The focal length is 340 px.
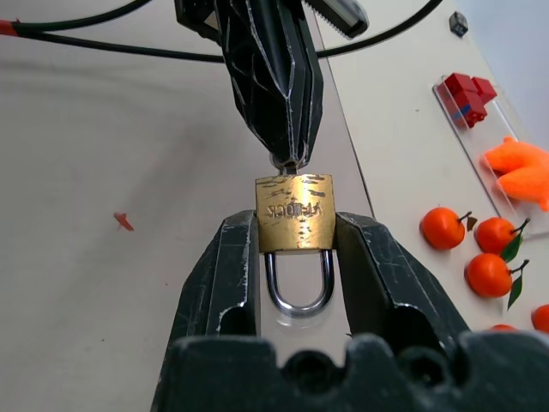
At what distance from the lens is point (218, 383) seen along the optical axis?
0.052 m

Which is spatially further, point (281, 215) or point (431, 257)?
point (431, 257)

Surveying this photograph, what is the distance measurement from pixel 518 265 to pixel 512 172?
0.389 ft

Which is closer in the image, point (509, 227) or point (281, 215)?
point (281, 215)

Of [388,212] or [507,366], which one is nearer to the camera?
[507,366]

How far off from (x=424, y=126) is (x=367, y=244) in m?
0.439

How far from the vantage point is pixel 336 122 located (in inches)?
14.72

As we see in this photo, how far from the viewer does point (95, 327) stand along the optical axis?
7.27 inches

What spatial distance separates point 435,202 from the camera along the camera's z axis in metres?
0.384

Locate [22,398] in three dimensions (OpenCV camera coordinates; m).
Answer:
(-0.118, 0.092, 0.159)

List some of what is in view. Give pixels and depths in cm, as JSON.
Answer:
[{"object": "padlock", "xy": [295, 213], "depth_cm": 10.5}]

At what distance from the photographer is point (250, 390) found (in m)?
0.051

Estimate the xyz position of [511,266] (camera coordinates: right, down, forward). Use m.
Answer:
(0.273, 0.070, 0.381)

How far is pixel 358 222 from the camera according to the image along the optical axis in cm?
9.2

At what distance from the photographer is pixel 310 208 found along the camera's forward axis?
0.106 metres

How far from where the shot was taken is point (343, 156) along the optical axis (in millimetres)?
350

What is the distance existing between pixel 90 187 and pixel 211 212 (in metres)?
0.081

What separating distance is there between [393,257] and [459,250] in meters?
0.339
